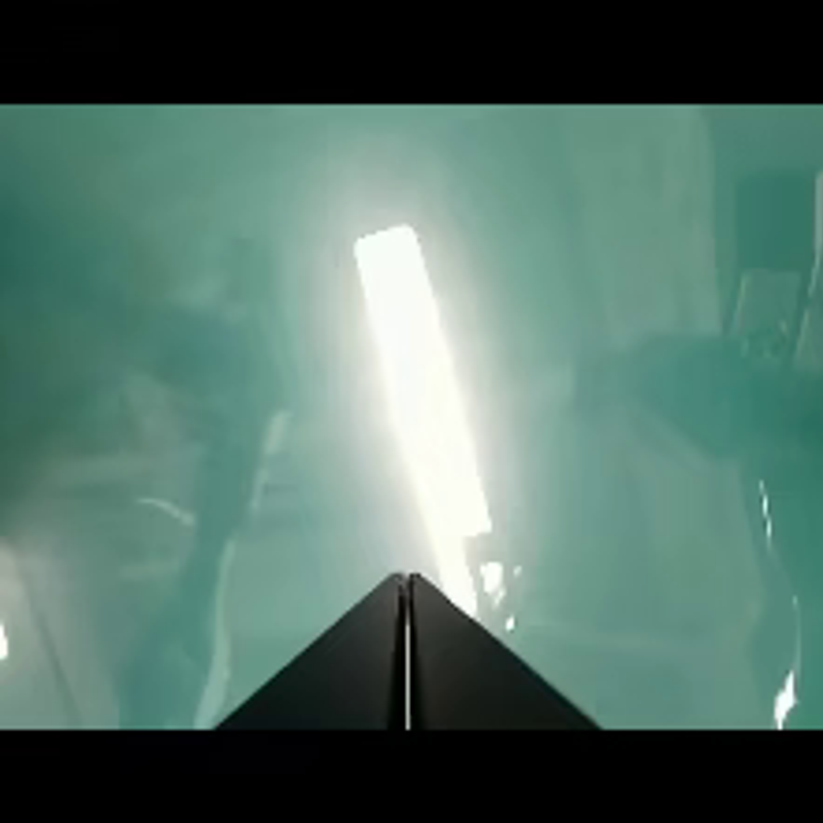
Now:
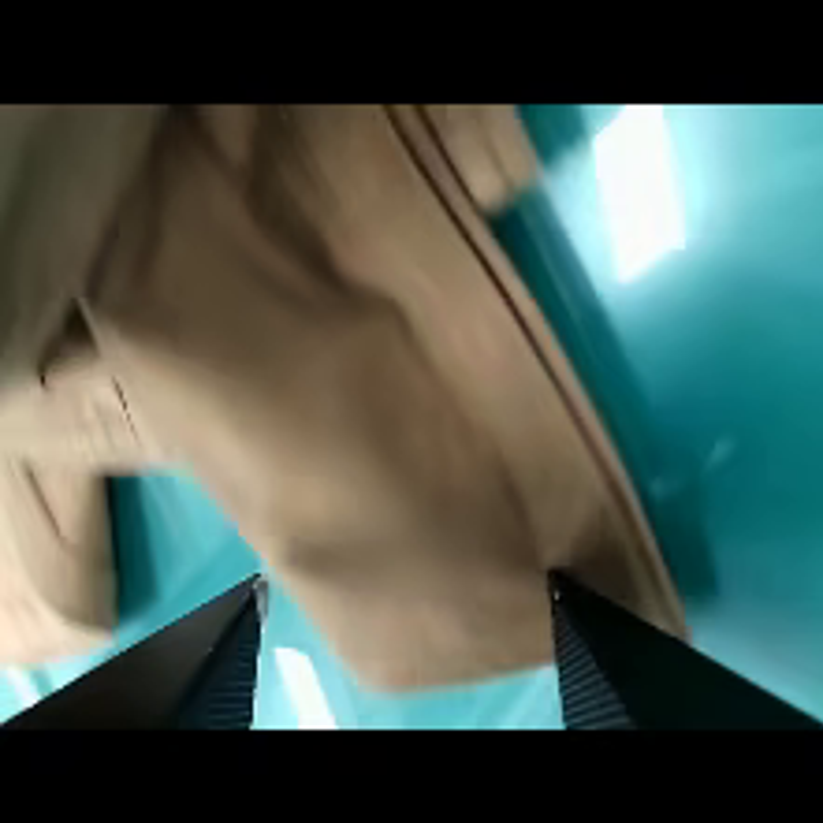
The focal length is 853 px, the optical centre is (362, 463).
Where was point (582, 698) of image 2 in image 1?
on the gripper
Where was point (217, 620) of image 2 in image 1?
on the gripper
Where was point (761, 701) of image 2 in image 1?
on the gripper
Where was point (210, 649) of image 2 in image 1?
on the gripper
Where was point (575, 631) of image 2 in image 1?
on the gripper
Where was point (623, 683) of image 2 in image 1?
on the gripper
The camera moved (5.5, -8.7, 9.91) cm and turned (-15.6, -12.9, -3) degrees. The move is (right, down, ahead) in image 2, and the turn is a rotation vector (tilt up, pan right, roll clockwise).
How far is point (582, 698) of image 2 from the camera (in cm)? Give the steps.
Same point in image 1: it moves with the camera, so can't triangulate
Depth by eye ≈ 14.2 cm
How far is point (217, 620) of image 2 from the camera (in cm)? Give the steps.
Same point in image 1: it moves with the camera, so can't triangulate
Depth by eye ≈ 14.2 cm
